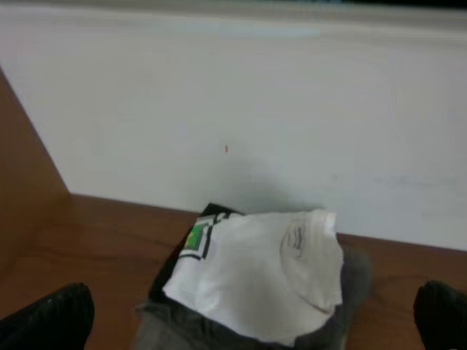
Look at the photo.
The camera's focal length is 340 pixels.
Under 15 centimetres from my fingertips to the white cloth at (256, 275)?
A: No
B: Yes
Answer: A
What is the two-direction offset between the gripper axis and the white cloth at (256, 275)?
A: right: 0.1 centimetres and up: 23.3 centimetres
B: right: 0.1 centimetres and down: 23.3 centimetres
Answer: B
